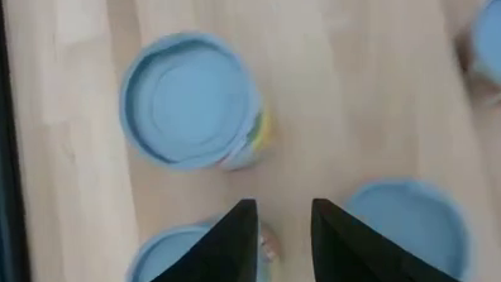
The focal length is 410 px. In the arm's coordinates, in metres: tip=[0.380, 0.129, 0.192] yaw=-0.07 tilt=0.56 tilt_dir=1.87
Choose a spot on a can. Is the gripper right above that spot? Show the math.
Can: at (194, 115)
Going straight down, the gripper lands at: (319, 214)
Error right in the image ≈ -0.052 m
Error up in the image ≈ 0.046 m
Image right, in the arm's axes = (cos(yaw), sin(yaw)) = (cos(-0.07), sin(-0.07)) = (0.998, -0.070)
Image up, in the arm's axes = (-sin(yaw), cos(yaw)) = (0.070, 0.998)
Move = error right · image right + error up · image up = -0.052 · (0.998, -0.070) + 0.046 · (0.070, 0.998) = (-0.049, 0.050) m
New position = tip + move = (0.380, 0.129) + (-0.049, 0.050) = (0.331, 0.179) m
Length of the move = √((-0.049)² + 0.050²) = 0.070 m
Lined up (within 0.02 m)? 0.070 ≥ 0.02, so no
